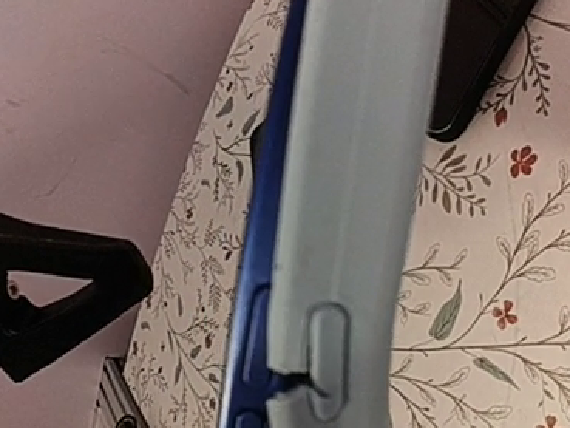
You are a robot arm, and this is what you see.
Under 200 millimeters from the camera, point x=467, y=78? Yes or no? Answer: no
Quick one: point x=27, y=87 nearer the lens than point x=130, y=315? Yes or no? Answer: yes
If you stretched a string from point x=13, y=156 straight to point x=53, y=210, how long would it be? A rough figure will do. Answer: 81 millimeters
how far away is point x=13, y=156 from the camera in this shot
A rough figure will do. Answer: 544 millimeters
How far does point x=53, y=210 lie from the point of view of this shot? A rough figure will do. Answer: 587 millimeters
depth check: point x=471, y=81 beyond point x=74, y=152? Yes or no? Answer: no
